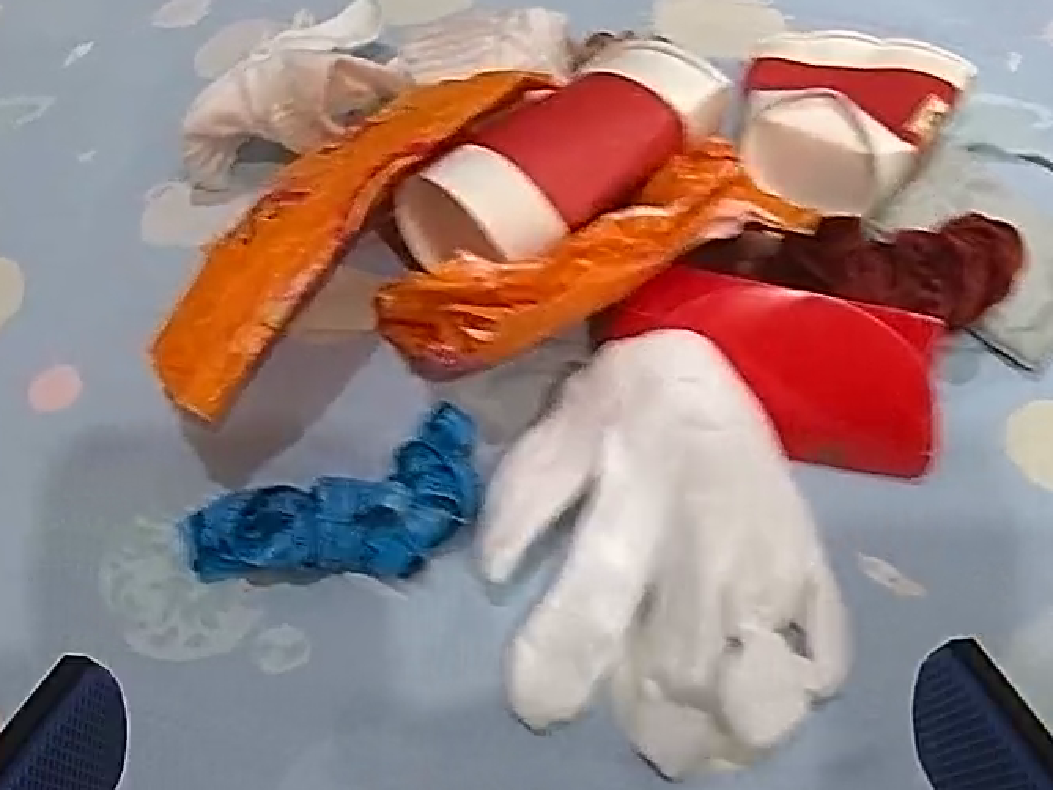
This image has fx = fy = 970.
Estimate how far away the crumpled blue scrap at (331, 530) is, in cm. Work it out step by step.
Actual size ≈ 8.0 cm
Opposite edges: (206, 583), (479, 469)
Apparent size = √((479 - 206)² + (583 - 469)²) = 296 px
Distance from the camera = focal length × actual size / apparent size = 970 × 8.0 / 296 = 26.2 cm
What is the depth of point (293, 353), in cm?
29.4
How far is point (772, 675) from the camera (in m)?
0.20
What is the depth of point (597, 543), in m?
0.23
